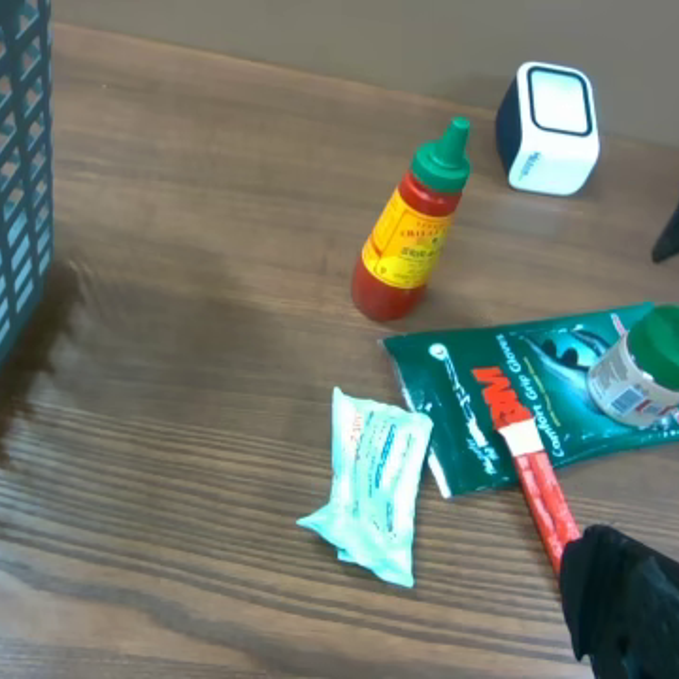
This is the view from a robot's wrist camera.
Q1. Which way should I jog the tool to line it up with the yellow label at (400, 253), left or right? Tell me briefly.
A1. That's right.

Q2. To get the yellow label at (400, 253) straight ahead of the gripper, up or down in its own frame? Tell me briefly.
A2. The gripper should go down.

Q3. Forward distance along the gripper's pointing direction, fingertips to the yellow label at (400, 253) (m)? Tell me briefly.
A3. I'd say 0.380 m.

